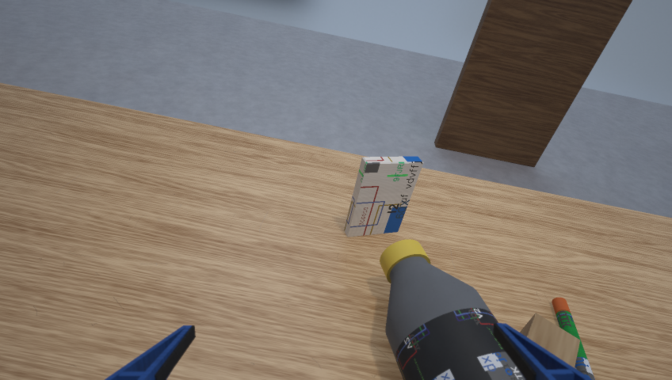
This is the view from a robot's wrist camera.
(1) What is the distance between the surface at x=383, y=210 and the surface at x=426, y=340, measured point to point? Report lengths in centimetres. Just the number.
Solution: 12
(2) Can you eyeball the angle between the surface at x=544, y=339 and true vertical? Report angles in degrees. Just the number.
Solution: 90
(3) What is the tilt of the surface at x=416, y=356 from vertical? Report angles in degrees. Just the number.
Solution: 22
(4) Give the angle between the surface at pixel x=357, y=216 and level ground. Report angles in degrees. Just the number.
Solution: 90
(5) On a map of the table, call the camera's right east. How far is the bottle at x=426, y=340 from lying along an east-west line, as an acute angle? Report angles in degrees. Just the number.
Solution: 76
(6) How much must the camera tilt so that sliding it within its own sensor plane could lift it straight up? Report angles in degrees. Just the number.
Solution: 35
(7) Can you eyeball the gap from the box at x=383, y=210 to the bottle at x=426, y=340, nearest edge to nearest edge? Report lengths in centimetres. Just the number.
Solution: 5
